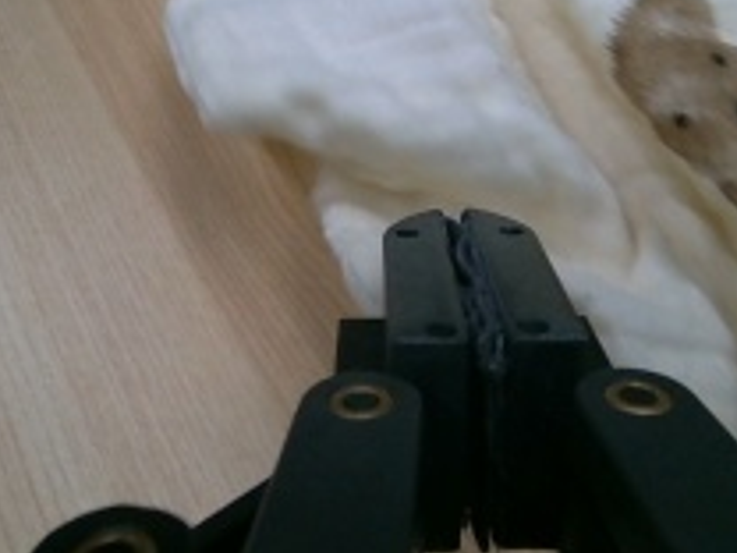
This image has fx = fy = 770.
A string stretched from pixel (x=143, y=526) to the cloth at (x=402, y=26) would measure 0.082 m.
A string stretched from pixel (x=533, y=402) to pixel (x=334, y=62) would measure 0.062 m.
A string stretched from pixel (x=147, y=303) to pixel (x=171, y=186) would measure 0.024 m.
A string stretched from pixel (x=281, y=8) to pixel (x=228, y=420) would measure 0.068 m.
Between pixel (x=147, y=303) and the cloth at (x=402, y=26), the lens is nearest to the cloth at (x=402, y=26).
